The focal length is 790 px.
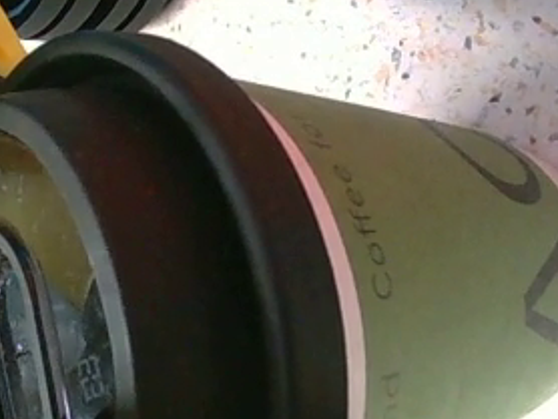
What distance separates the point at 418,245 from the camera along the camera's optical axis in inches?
4.44

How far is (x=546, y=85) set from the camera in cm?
17.7

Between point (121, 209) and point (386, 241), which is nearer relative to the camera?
point (121, 209)

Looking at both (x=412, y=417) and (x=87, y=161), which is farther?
(x=412, y=417)

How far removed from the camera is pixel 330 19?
8.70 inches

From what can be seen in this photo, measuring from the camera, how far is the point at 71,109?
0.312 feet

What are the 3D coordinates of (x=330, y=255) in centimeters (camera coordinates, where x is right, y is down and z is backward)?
(0.6, 0.5, -9.2)

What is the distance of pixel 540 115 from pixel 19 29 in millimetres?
156

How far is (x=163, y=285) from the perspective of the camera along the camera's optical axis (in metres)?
0.08

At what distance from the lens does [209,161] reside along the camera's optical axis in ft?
0.30

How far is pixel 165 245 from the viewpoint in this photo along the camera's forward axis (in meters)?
0.09

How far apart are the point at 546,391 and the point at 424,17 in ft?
0.31

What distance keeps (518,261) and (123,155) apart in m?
0.07

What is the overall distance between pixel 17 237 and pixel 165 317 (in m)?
0.03

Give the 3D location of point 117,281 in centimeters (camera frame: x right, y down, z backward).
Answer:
(-1.7, 0.7, -8.1)

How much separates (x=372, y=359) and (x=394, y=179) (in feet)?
0.09

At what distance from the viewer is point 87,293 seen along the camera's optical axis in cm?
9.1

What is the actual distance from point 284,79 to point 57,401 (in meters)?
0.15

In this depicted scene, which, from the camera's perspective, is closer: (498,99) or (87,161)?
(87,161)

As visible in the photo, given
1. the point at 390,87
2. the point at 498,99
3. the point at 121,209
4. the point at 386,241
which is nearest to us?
the point at 121,209

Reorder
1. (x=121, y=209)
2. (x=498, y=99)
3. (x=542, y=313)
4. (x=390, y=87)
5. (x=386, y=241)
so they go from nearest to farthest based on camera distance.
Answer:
(x=121, y=209) → (x=386, y=241) → (x=542, y=313) → (x=498, y=99) → (x=390, y=87)

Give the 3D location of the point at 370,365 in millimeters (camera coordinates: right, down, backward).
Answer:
(11, 20, -102)

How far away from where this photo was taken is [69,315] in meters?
0.10
